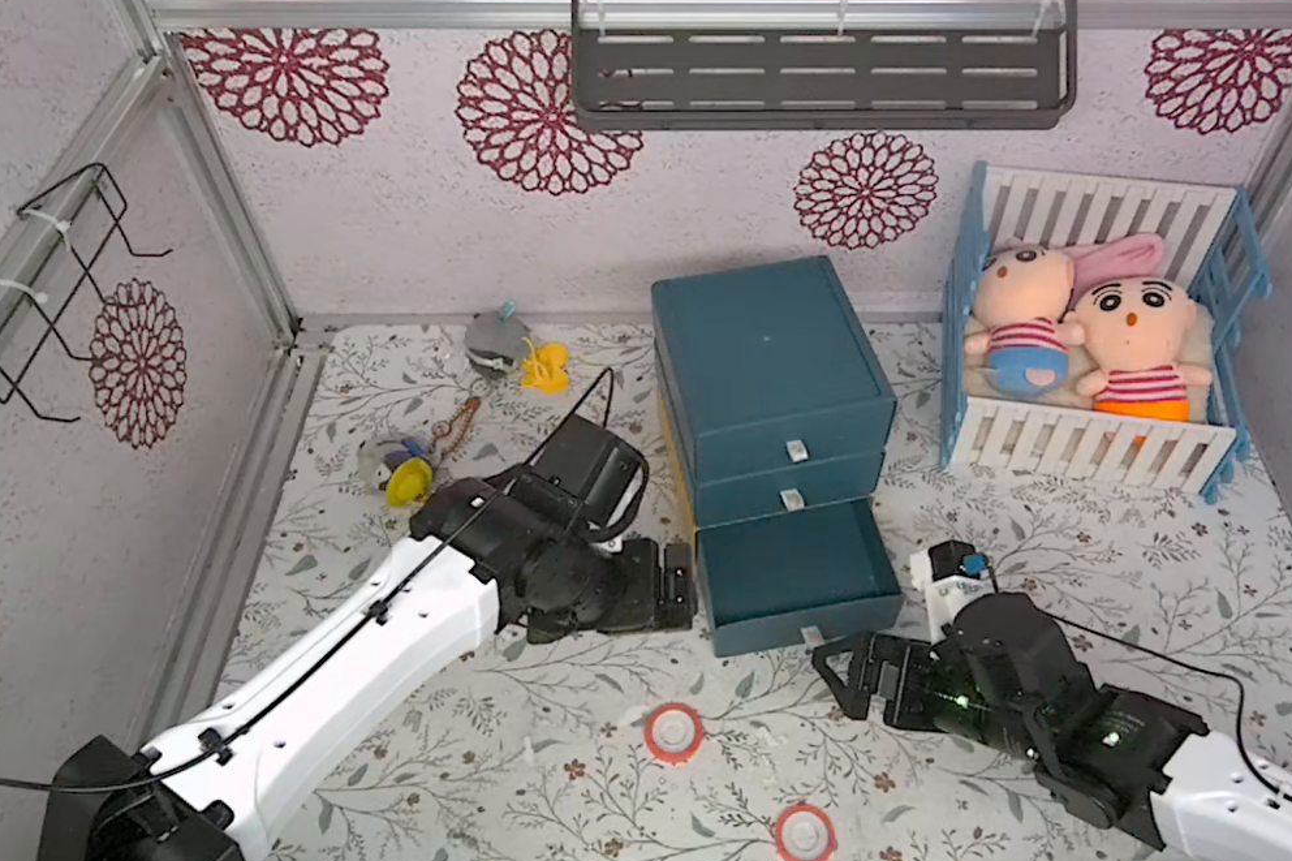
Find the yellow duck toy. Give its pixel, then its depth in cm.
(547, 370), 116.7 cm
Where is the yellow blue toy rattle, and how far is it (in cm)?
(452, 440), 111.7 cm
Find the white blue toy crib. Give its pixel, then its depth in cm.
(1094, 327), 104.3 cm
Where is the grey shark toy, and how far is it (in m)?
(495, 343), 1.146 m
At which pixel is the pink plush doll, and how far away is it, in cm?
(1024, 296), 107.4 cm
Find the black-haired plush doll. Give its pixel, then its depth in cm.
(1131, 322), 102.4 cm
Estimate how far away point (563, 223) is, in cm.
117.9
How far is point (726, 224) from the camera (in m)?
1.182
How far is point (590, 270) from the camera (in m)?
1.235
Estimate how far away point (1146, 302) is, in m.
1.031
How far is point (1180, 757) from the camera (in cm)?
57.8
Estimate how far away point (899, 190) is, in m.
1.159
